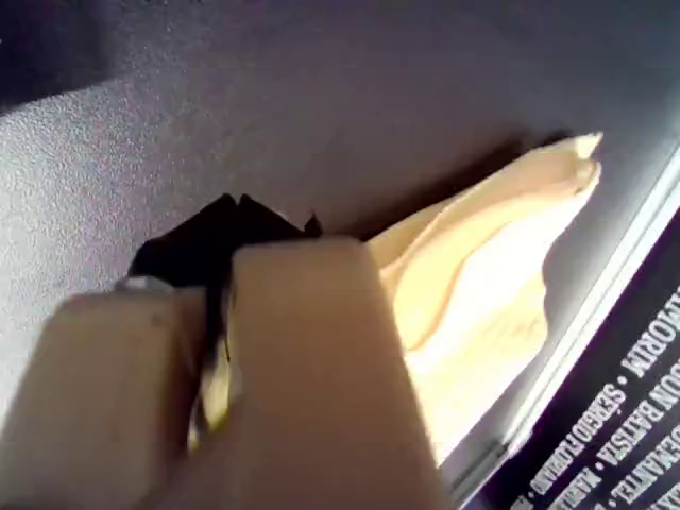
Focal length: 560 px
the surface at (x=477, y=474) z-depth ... 78.5 centimeters
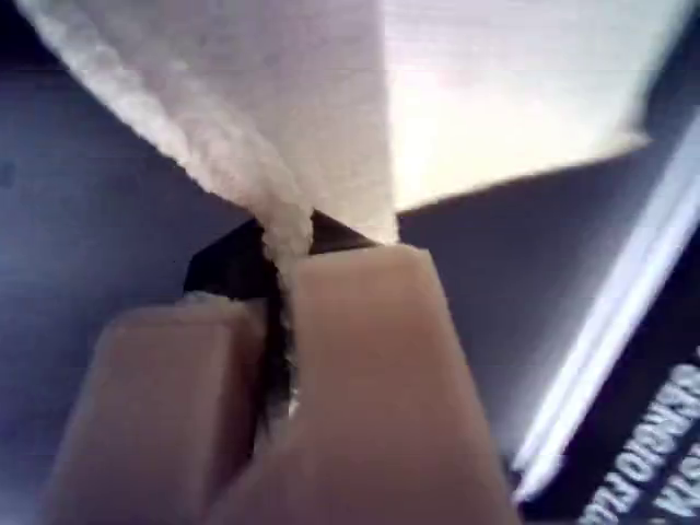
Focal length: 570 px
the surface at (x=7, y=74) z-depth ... 15.2 centimeters
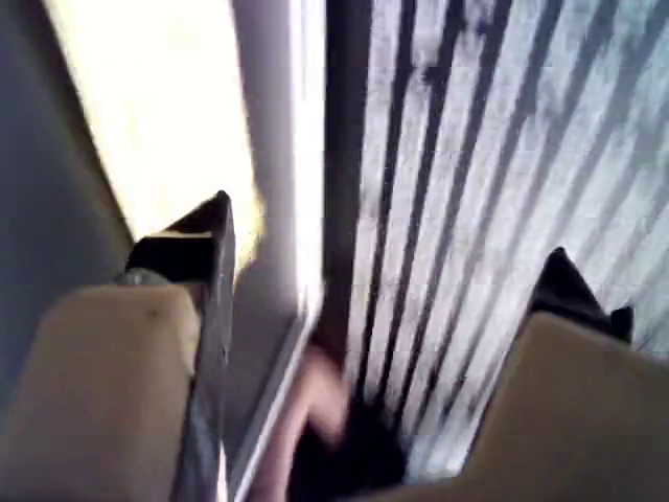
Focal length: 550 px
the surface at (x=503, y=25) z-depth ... 51.9 centimeters
